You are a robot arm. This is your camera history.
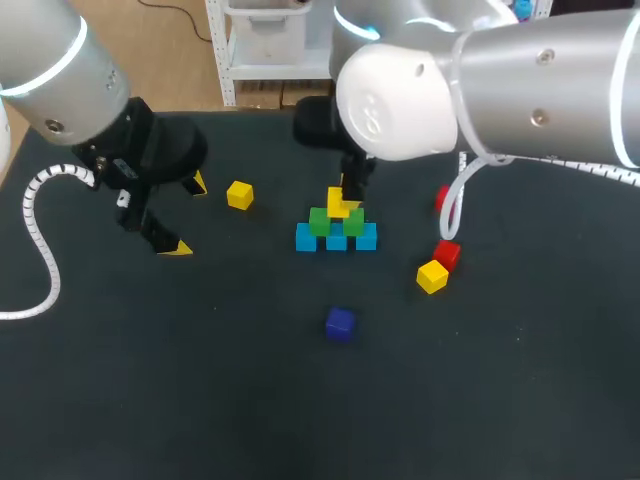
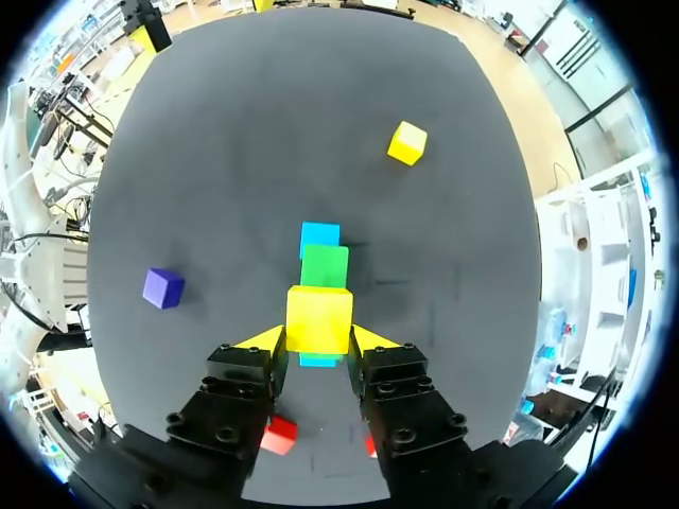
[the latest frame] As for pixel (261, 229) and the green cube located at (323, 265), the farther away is pixel (261, 229).
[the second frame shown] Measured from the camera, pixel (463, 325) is 0.203m away.
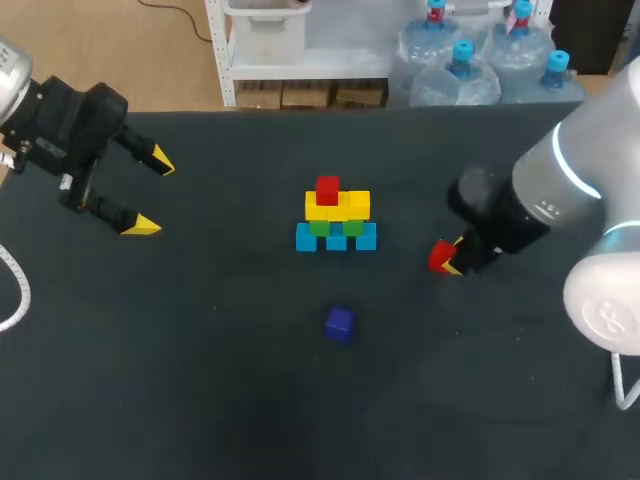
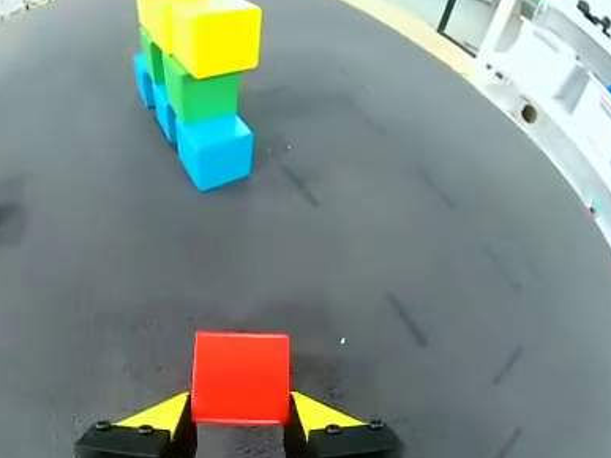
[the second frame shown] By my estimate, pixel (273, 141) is 0.215m from the camera.
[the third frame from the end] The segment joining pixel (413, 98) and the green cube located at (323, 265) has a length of 0.256m.
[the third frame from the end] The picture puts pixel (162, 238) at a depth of 0.198m.
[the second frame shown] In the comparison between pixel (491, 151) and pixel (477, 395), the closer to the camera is pixel (477, 395).
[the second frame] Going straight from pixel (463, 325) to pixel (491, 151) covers 0.240m.
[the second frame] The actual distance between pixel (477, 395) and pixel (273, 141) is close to 0.401m.
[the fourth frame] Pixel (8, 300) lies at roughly 0.109m from the camera.
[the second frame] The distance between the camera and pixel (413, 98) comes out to 0.232m.
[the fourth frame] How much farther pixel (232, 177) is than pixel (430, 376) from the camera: 0.036m.
